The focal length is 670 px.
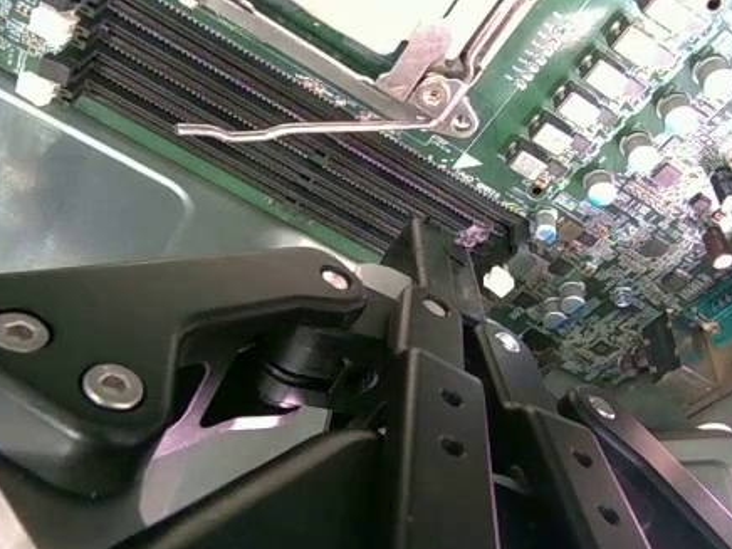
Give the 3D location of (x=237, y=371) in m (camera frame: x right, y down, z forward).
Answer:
(-0.021, 0.016, 0.108)

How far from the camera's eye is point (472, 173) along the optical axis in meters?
0.202

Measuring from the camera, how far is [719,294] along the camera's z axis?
0.215 metres

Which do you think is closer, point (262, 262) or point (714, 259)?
point (262, 262)

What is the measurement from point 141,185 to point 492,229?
10.9 cm

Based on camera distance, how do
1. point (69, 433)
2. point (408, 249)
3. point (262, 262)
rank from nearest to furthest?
point (69, 433)
point (262, 262)
point (408, 249)

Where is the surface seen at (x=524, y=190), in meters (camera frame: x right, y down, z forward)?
(0.048, -0.026, 0.203)

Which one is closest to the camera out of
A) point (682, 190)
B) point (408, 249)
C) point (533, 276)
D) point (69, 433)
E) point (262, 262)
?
point (69, 433)

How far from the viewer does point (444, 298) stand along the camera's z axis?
127mm

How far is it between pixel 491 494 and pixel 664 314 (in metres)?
0.175

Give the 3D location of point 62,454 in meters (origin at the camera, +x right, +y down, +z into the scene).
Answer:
(-0.030, 0.018, 0.066)

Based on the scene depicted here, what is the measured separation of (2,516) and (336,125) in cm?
14.8

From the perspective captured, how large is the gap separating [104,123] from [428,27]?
0.105 metres

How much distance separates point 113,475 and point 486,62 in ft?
0.466

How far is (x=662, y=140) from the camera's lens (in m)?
0.186

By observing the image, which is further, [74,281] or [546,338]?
[546,338]

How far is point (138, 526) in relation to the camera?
2.74 inches

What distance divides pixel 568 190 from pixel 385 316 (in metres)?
0.105

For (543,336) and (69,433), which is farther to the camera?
(543,336)

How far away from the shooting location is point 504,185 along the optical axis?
203 mm

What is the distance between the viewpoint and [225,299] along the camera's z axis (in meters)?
0.093

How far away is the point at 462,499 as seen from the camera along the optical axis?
0.073 m

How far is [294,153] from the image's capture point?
0.205m
